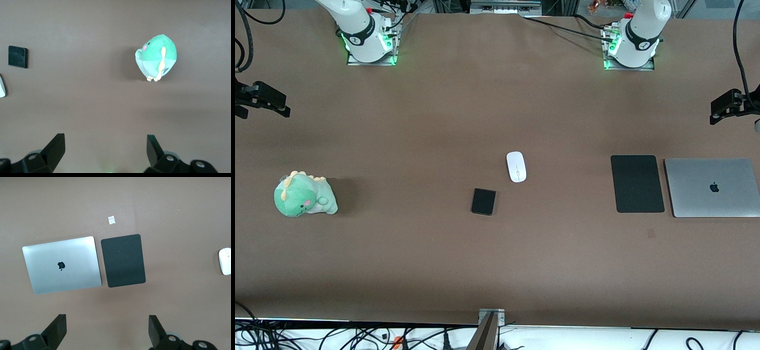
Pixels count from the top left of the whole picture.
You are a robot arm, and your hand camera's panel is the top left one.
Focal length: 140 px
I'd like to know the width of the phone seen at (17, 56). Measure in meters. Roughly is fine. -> 0.08m
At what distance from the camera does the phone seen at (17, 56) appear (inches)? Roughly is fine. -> 23in
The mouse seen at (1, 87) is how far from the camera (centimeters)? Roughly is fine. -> 62cm
